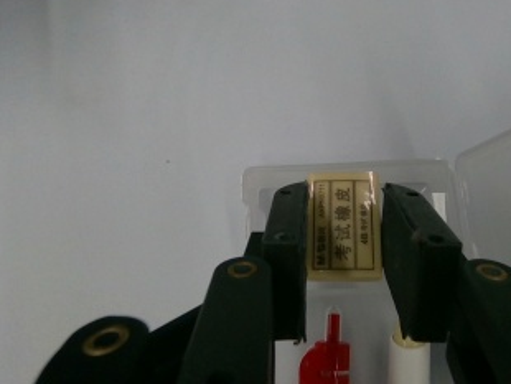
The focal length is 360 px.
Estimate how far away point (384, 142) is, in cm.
14.8
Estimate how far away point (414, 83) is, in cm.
15.7
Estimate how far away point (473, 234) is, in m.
0.135
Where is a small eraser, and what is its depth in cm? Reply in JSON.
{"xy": [342, 205], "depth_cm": 9.3}
